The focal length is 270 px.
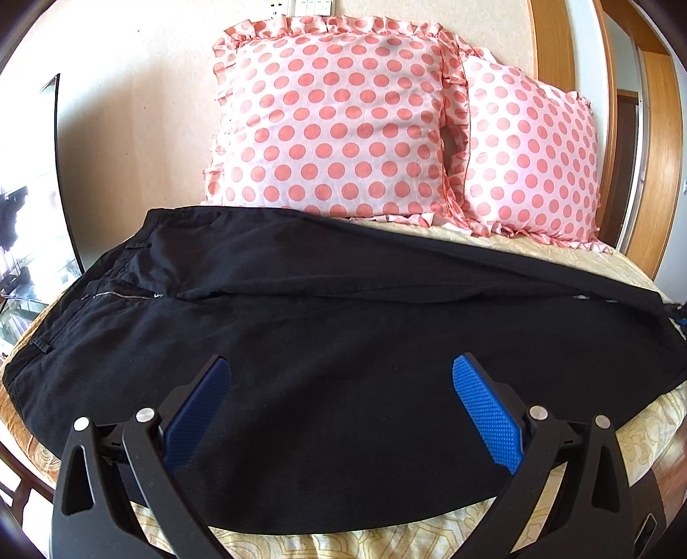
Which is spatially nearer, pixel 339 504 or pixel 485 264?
pixel 339 504

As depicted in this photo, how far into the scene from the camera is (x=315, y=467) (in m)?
0.113

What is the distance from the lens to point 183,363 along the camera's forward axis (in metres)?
0.163

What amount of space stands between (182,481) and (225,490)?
24 mm

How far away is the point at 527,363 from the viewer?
0.555 ft

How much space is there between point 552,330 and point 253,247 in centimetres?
33.2

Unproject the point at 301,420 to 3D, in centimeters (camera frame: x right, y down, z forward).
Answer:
(-2.4, 8.0, 13.7)

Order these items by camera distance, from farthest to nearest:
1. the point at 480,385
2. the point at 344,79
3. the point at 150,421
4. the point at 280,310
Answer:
the point at 344,79, the point at 280,310, the point at 480,385, the point at 150,421

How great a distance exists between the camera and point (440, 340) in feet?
0.650

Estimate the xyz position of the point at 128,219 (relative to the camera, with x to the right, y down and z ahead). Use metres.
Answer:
(-0.604, -0.172, 0.564)

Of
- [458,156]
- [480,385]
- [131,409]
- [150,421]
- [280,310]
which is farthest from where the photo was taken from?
[458,156]

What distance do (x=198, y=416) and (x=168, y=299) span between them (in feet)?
0.639

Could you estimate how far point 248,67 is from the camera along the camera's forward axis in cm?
36.2

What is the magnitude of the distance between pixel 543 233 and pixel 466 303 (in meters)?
0.375

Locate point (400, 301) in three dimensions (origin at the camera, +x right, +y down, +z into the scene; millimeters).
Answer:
(51, 19, 236)

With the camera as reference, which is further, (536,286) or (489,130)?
(489,130)

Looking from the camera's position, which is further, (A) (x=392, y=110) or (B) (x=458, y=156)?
(B) (x=458, y=156)

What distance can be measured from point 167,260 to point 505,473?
37.7 centimetres

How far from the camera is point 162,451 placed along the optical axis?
0.051m

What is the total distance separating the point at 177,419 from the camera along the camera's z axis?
0.205 feet

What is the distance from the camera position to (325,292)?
237mm

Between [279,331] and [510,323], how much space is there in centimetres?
20.2

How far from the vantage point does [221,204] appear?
0.460 meters
